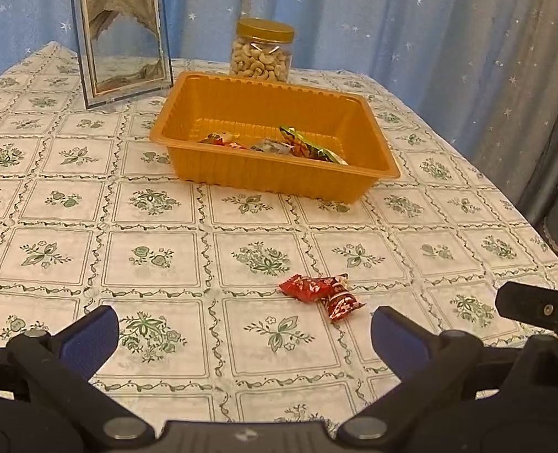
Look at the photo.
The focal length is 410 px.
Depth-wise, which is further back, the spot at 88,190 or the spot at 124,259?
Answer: the spot at 88,190
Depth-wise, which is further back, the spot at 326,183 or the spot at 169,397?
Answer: the spot at 326,183
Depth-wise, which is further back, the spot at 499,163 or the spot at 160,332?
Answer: the spot at 499,163
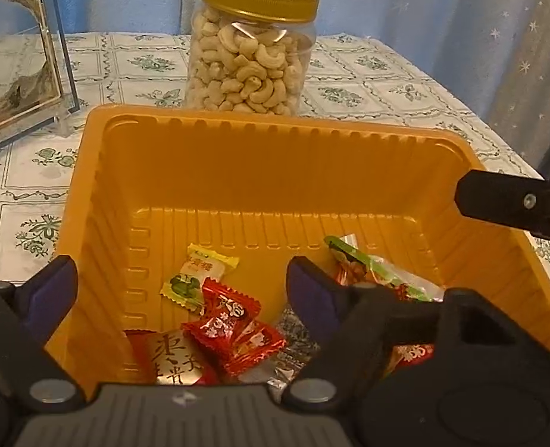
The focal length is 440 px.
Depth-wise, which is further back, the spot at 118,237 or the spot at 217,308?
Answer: the spot at 118,237
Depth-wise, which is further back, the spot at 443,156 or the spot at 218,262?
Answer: the spot at 443,156
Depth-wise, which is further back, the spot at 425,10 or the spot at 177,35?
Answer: the spot at 425,10
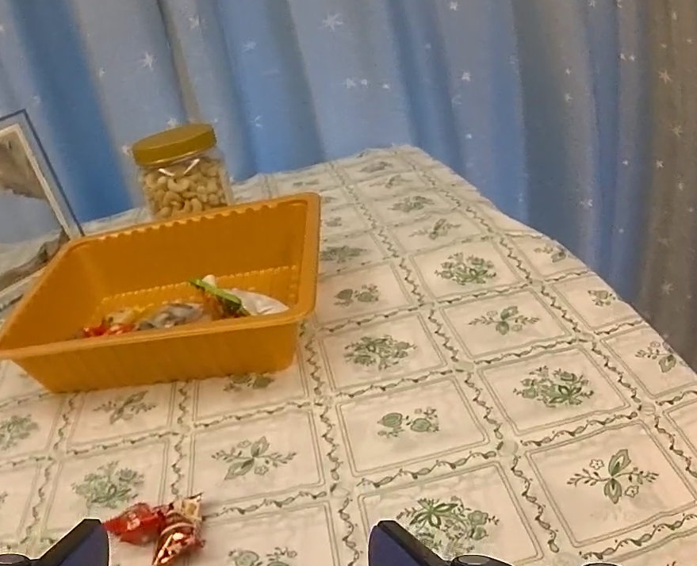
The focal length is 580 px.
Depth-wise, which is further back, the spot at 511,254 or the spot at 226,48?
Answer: the spot at 226,48
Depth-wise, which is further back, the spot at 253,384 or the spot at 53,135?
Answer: the spot at 53,135
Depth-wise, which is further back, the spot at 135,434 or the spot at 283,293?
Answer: the spot at 283,293
